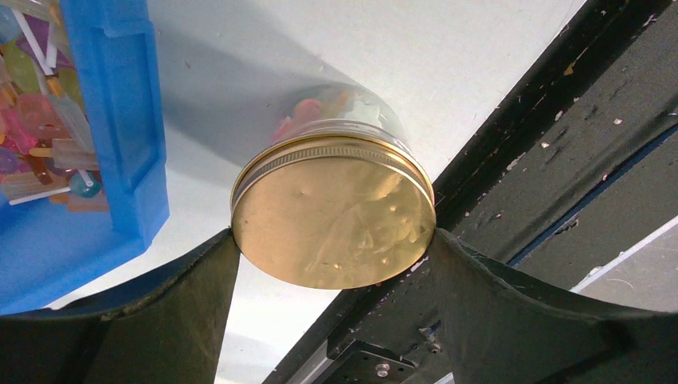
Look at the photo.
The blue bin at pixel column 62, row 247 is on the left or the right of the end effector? Left, that's it.
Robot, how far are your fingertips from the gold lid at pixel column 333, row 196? Looks like 31 millimeters.
